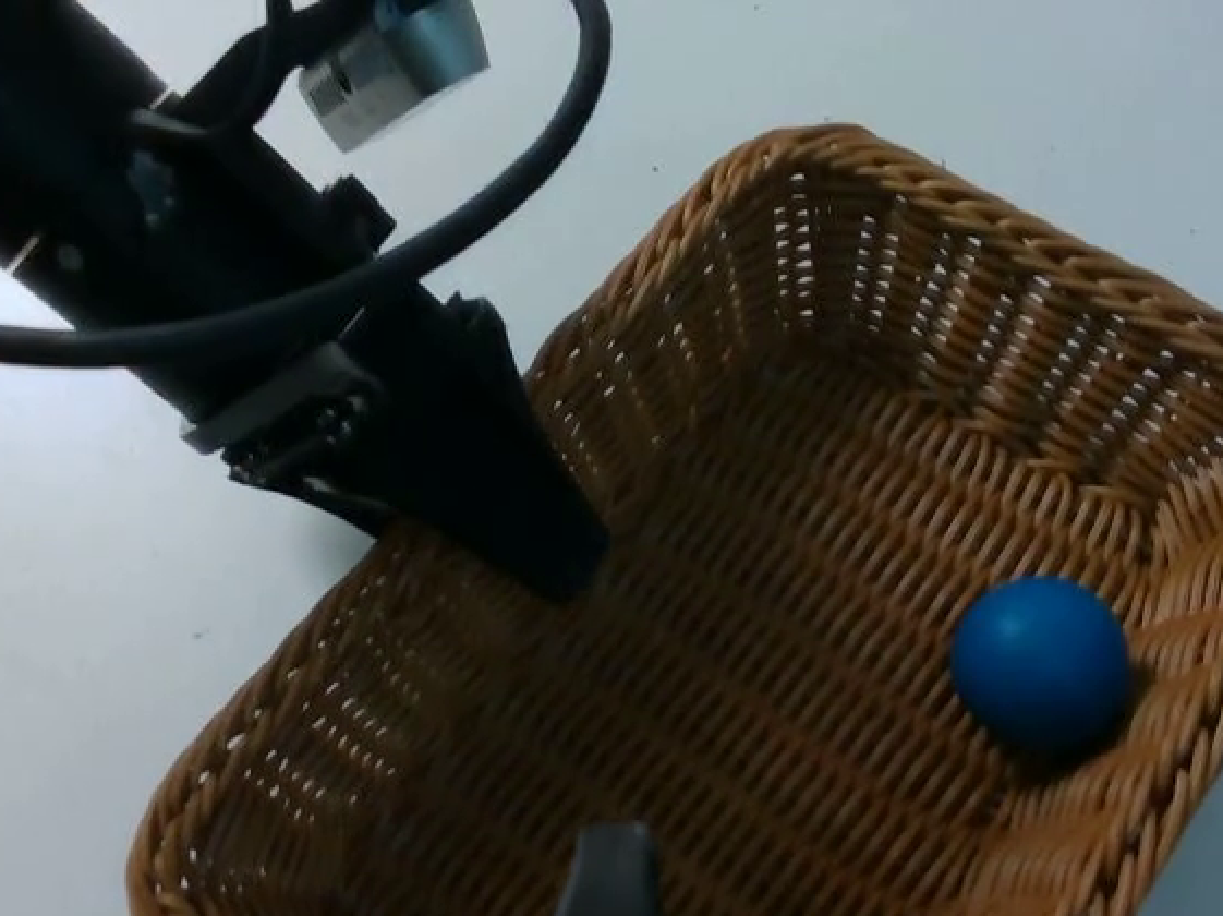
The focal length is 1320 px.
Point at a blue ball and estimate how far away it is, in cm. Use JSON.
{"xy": [1038, 664], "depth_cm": 33.9}
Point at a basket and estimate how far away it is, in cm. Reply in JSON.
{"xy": [860, 398], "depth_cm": 41.9}
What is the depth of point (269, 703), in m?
0.340
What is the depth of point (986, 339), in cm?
39.6
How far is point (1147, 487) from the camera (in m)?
0.390
